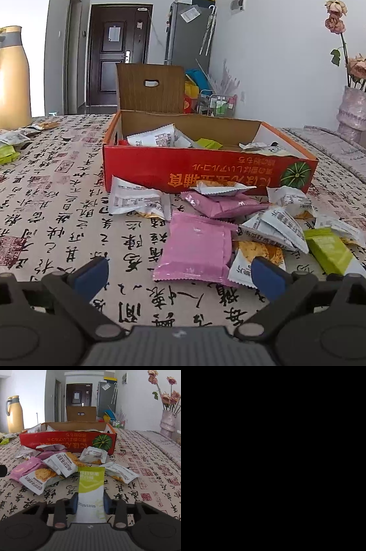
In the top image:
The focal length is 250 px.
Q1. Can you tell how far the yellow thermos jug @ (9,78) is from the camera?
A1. About 0.493m.

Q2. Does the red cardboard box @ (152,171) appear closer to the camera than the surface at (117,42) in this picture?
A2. Yep.

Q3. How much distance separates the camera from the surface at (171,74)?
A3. The depth is 1.274m.

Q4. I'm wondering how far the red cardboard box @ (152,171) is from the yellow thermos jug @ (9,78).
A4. Just about 0.536m.

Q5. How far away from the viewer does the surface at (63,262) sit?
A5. It's about 0.207m away.

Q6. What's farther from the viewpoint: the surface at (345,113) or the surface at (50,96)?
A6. The surface at (50,96) is farther.

